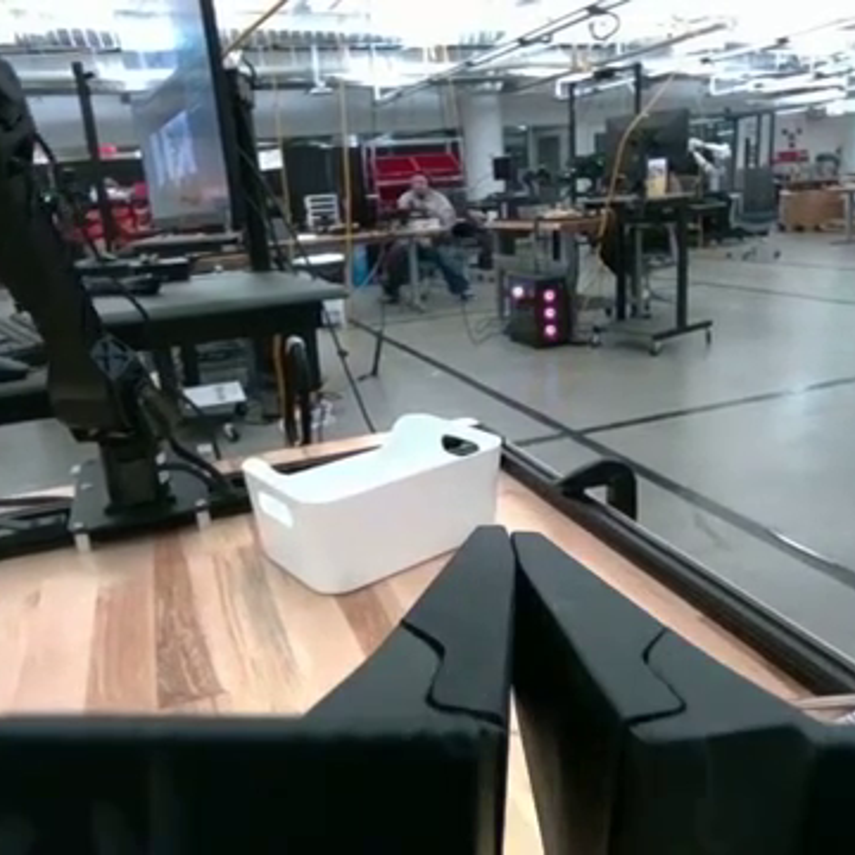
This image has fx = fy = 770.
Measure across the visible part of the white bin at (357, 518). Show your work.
Real size ≈ 20.7 cm
Opposite edges: (259, 536), (496, 469)
Apparent size = √((496 − 259)² + (536 − 469)²) = 246 px
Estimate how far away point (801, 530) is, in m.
2.498
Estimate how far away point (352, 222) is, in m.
5.307
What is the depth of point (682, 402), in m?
3.876
